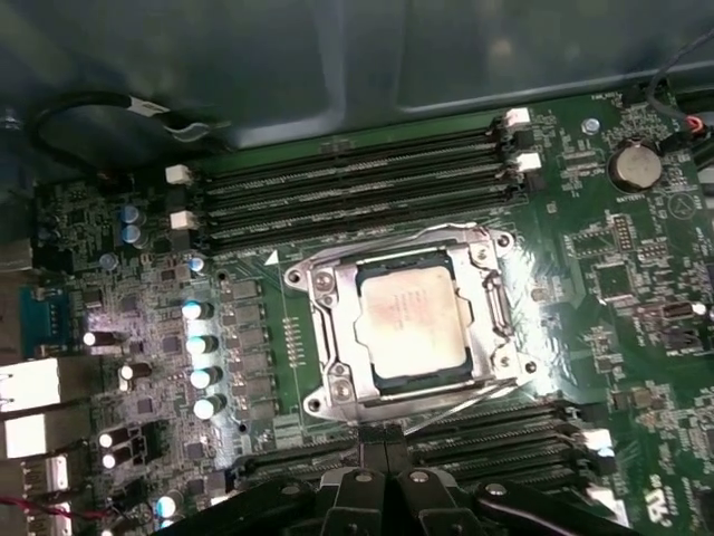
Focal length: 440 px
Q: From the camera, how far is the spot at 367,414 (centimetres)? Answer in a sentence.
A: I'd estimate 18.8 cm.
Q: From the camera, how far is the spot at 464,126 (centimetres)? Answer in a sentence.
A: I'd estimate 20.4 cm.
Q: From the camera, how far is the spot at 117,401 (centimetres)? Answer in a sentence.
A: I'd estimate 19.0 cm.
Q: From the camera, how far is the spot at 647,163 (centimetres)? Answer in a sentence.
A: I'd estimate 19.6 cm.
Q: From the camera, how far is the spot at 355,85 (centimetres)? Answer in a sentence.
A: I'd estimate 17.3 cm.
